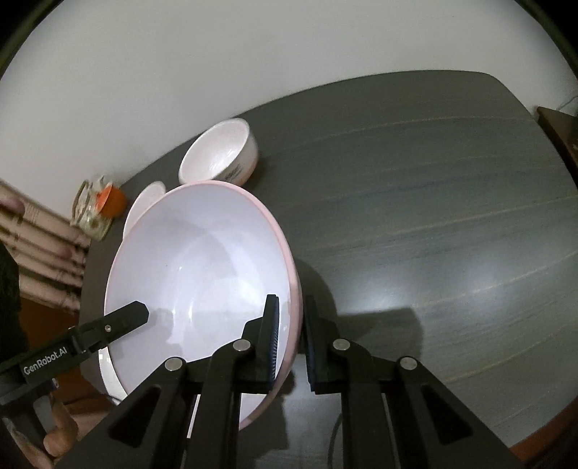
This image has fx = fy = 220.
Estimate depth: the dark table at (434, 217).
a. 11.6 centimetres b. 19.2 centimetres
b.
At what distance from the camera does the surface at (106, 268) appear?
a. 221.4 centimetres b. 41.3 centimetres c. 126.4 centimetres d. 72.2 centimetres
b.
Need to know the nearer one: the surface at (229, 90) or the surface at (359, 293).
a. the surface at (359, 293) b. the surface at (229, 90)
a.
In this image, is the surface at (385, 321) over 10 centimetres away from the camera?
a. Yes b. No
a.
